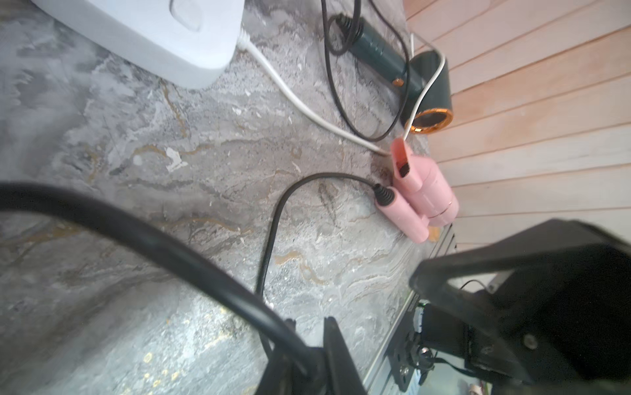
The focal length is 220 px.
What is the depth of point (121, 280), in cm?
11.4
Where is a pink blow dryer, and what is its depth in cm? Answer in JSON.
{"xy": [419, 202], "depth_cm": 32.1}
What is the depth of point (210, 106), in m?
0.155
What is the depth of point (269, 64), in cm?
19.3
